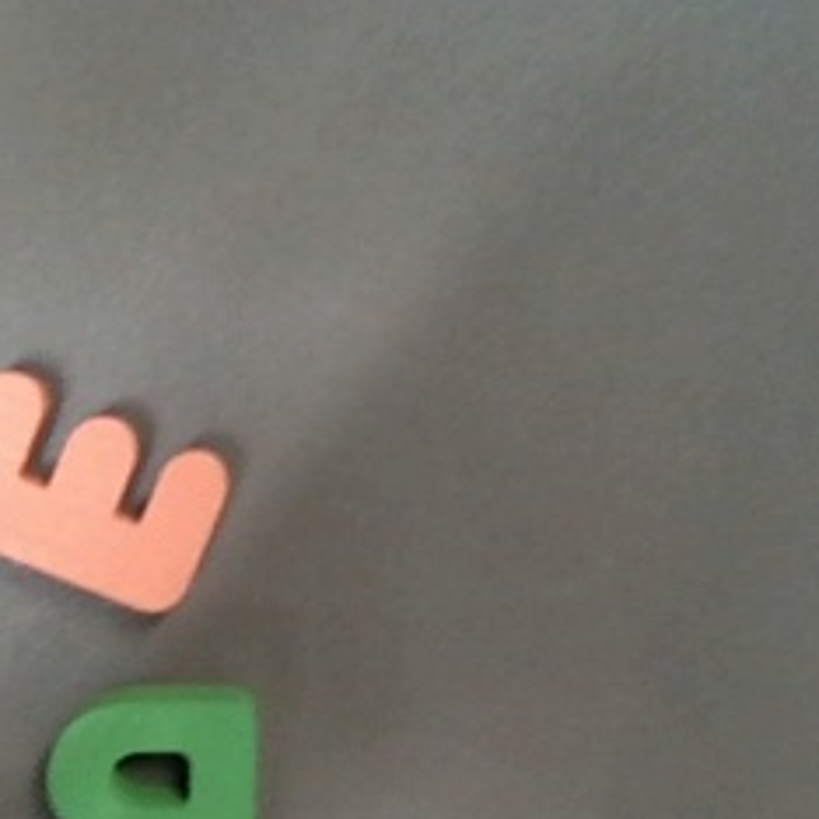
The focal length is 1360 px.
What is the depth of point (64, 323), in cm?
16.4
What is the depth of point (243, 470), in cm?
16.7
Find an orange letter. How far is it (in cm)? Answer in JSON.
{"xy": [71, 526], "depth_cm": 15.9}
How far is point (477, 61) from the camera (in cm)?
16.4
